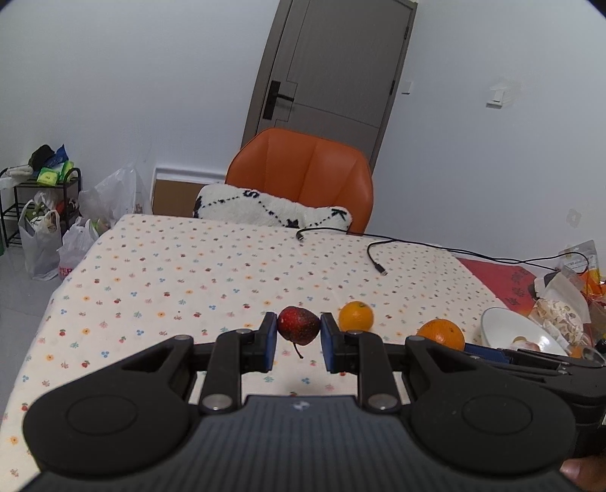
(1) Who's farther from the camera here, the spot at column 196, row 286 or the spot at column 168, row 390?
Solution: The spot at column 196, row 286 sits farther back.
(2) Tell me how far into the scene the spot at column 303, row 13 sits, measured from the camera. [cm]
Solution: Depth: 120.9 centimetres.
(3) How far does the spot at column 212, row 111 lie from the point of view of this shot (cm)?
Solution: Close to 140.6 centimetres.
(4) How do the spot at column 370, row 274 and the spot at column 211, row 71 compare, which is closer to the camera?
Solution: The spot at column 370, row 274.
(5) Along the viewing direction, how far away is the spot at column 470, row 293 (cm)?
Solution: It's about 47.9 centimetres away.
